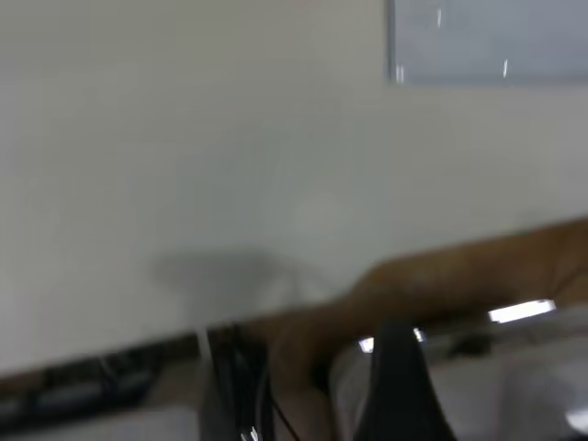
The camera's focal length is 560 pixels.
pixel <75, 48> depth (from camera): 19.0 inches
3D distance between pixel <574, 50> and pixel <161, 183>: 15.6 inches
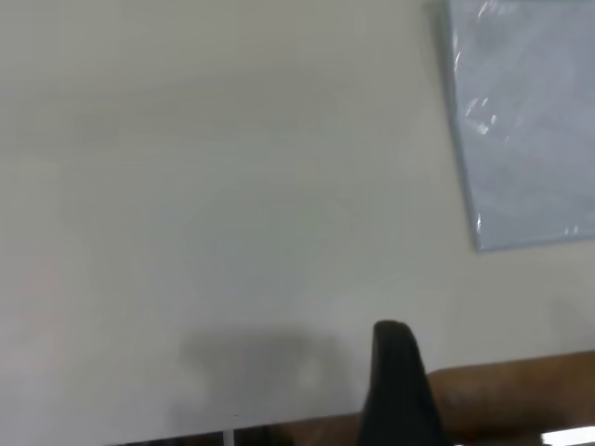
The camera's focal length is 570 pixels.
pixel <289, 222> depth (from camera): 18.7 inches
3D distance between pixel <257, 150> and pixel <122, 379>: 8.5 inches
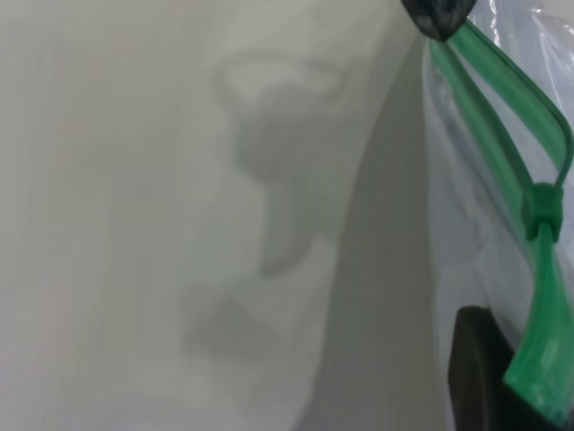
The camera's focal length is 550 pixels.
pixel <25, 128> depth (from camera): 16.5 inches
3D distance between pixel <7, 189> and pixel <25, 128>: 1.9 inches
